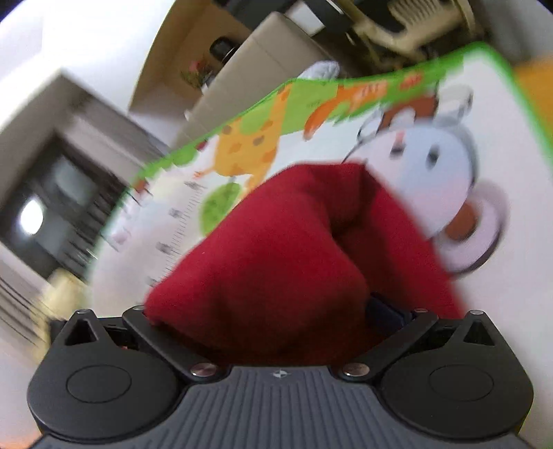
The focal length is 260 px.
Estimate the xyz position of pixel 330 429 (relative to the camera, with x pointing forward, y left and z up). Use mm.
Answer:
(39, -10, -38)

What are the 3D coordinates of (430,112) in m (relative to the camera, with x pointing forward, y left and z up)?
(0.222, -0.164, 0.133)

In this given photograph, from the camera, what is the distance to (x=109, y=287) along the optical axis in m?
0.622

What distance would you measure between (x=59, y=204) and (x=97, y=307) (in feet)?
7.944

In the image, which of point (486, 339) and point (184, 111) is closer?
point (486, 339)

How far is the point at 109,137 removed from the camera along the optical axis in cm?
230.5

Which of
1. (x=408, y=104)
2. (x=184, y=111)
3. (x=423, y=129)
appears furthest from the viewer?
(x=184, y=111)

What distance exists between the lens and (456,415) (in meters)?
0.034

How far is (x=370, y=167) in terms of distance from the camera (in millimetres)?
263

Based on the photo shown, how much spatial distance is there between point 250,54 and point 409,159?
1253 millimetres

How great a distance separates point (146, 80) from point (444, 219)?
2.216m

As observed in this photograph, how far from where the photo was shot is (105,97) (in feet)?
5.343

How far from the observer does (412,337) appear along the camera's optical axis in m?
0.069

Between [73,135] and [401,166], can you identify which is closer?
[401,166]

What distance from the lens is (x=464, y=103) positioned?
18.4cm

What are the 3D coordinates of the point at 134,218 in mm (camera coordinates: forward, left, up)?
(692, 438, 50)

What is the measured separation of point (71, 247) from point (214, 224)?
2537mm

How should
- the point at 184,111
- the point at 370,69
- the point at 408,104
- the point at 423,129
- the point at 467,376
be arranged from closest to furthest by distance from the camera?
the point at 467,376 → the point at 423,129 → the point at 408,104 → the point at 370,69 → the point at 184,111

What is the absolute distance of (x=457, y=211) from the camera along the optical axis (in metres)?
0.151

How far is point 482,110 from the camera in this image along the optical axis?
162 mm

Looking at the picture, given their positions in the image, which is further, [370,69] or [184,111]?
[184,111]

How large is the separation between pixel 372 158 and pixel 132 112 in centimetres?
229.5

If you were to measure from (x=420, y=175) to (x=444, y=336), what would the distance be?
166mm
